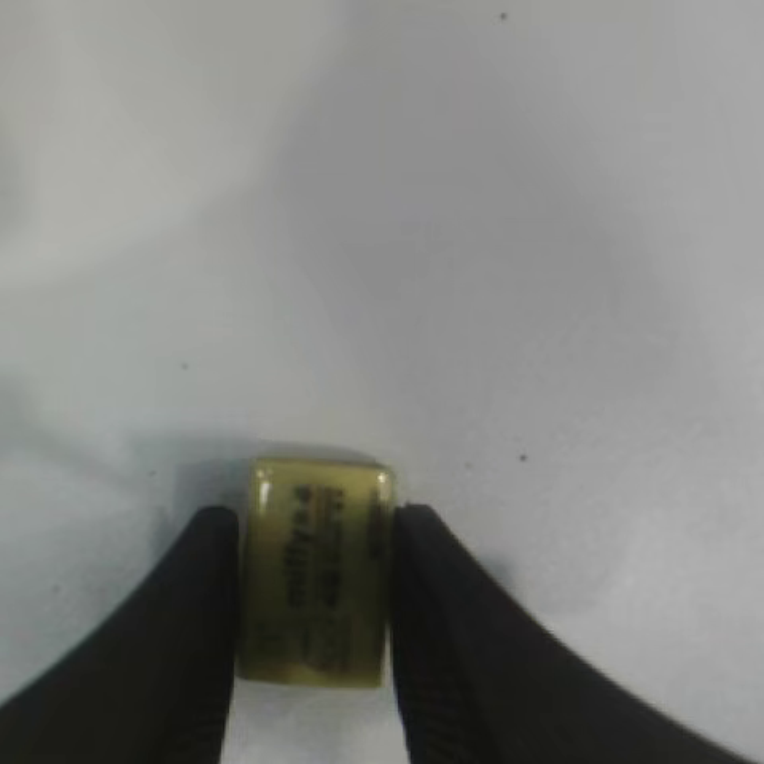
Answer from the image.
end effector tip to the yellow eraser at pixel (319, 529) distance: 0.009 meters.
